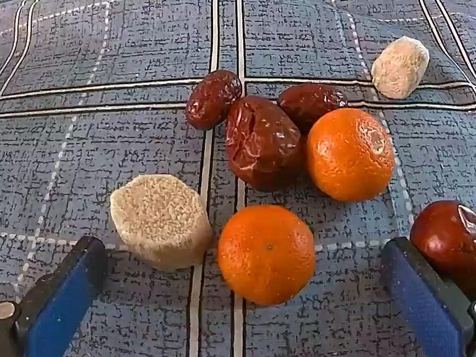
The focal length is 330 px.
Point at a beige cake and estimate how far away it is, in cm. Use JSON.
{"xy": [162, 221], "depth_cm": 9.8}
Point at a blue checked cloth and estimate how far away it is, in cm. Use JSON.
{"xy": [120, 53], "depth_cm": 18.2}
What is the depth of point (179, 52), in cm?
18.0
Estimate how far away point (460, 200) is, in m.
0.12
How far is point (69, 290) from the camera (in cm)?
7.8
